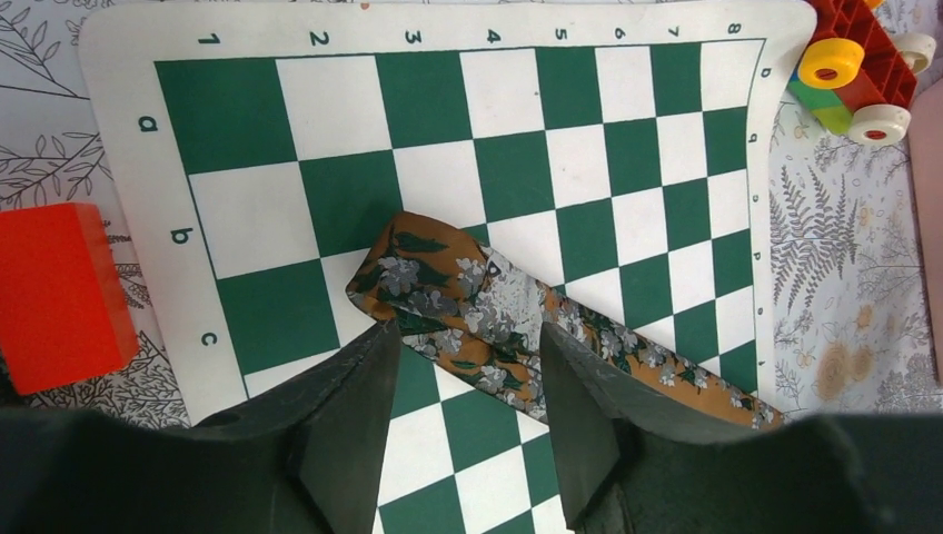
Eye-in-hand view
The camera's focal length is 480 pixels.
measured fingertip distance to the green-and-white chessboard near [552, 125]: 12.3cm
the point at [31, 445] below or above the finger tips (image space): below
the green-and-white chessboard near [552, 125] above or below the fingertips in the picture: above
